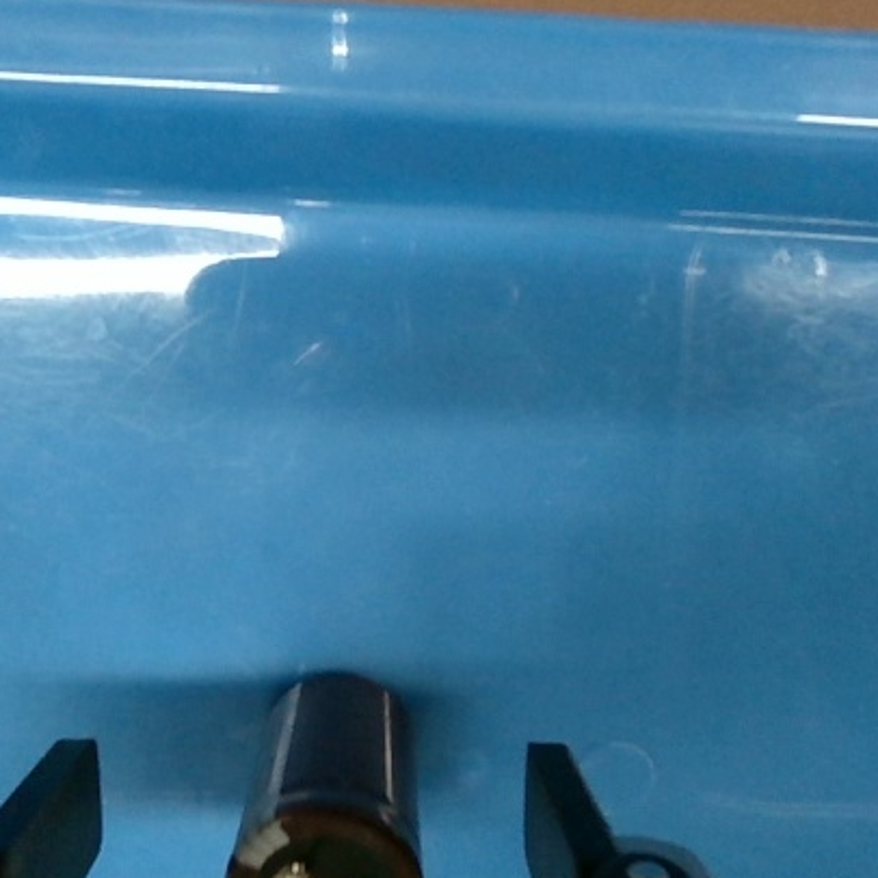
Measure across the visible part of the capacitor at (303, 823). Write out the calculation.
Real size ≈ 2.6 cm
Edges: (241, 823), (418, 823)
Apparent size = 418 − 241 = 177 px
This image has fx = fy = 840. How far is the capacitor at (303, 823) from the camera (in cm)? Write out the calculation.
Distance from the camera = focal length × real size ÷ apparent size = 840 × 2.6 ÷ 177 = 12.3 cm
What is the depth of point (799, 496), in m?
0.156
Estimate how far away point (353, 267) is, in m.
0.148
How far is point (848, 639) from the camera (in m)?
0.162
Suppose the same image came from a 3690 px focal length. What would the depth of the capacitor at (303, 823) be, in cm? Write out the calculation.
Distance from the camera = focal length × real size ÷ apparent size = 3690 × 2.6 ÷ 177 = 54.2 cm
